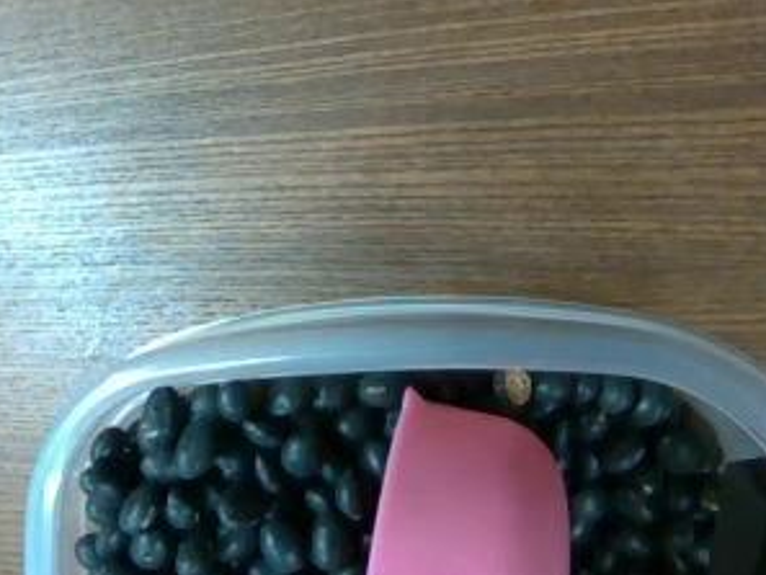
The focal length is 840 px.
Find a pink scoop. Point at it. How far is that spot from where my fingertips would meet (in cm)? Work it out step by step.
Where the fingertips would meet: at (332, 496), depth ~ 9.5 cm
Pink scoop: at (473, 540), depth ~ 14.3 cm
Forward = object depth - fingertip depth = 14.3 - 9.5 = 4.8 cm
Right of the fingertips ~ 2.4 cm
Down from the fingertips ~ 2.6 cm
Total distance = sqrt(forward**2 + right**2 + down**2) = sqrt(4.8**2 + 2.4**2 + 2.6**2) = 6.0 cm
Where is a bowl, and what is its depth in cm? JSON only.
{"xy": [403, 333], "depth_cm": 15.7}
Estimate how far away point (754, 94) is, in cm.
20.6
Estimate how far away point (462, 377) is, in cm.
17.2
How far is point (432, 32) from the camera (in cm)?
23.3
